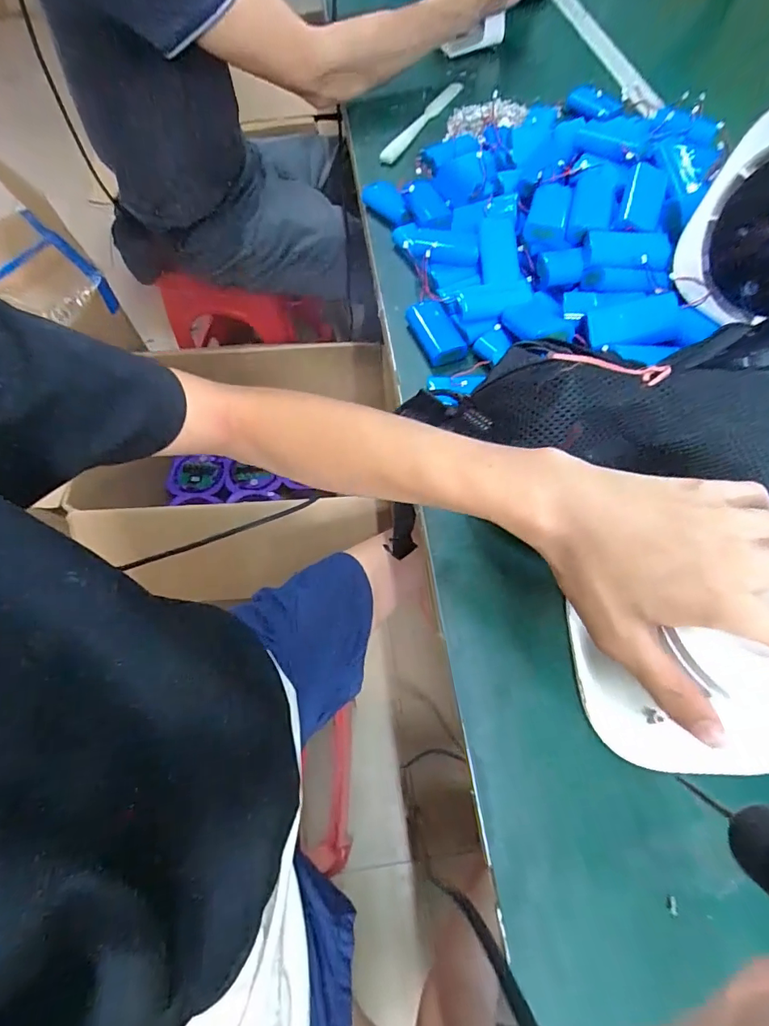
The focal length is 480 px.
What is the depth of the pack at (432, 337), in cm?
45.8
